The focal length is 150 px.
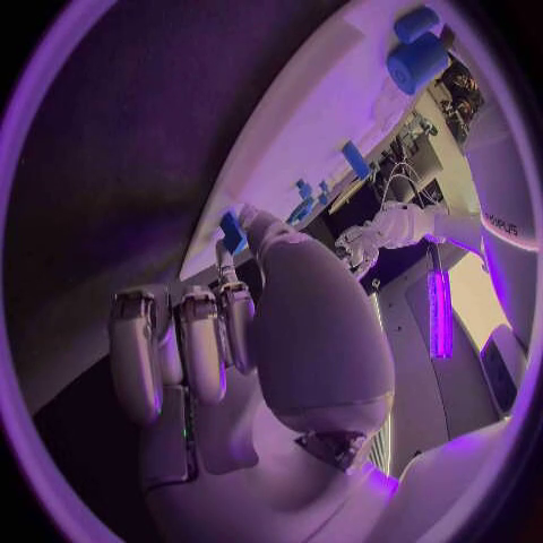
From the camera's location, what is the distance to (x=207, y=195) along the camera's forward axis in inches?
4.02

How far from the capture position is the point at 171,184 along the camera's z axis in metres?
0.072

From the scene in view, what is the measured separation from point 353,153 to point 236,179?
134mm

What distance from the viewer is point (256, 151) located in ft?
0.252

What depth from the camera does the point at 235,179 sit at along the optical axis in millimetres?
89

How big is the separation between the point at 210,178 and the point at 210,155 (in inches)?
0.63

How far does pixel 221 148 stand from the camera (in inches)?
3.06

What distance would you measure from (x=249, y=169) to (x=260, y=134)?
18 mm

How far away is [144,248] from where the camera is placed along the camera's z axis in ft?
0.294

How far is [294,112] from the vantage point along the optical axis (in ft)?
0.202

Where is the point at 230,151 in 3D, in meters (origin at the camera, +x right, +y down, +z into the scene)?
(-0.023, -0.061, 0.083)

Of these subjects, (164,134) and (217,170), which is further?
(217,170)

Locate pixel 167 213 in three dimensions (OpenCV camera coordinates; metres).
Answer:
(-0.066, -0.031, 0.086)

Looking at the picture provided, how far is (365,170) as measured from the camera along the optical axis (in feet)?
0.430

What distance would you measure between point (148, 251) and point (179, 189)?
0.163 ft

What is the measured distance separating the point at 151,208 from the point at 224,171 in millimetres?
50

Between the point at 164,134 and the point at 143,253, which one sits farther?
the point at 143,253

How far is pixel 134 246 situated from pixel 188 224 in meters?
0.045

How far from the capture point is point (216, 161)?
83mm

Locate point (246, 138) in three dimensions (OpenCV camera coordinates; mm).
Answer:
(-12, -62, 75)
